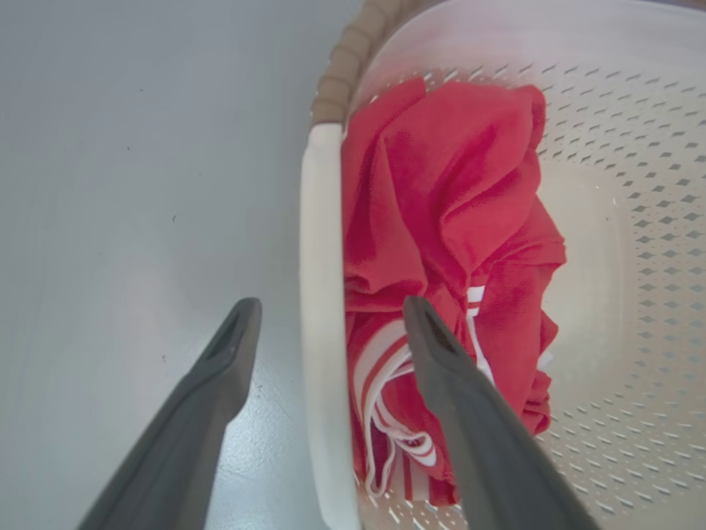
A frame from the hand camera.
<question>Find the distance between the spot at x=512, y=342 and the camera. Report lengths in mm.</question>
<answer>185</answer>
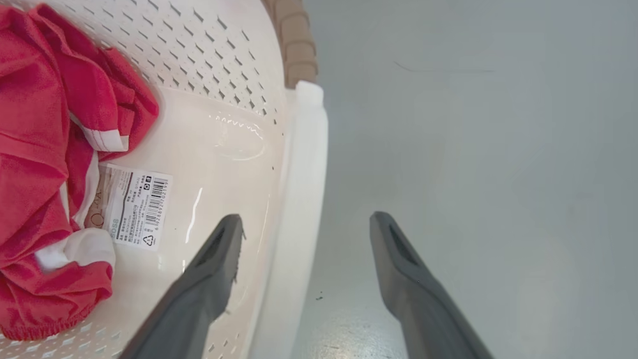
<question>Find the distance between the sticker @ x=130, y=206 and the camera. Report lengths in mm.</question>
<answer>211</answer>
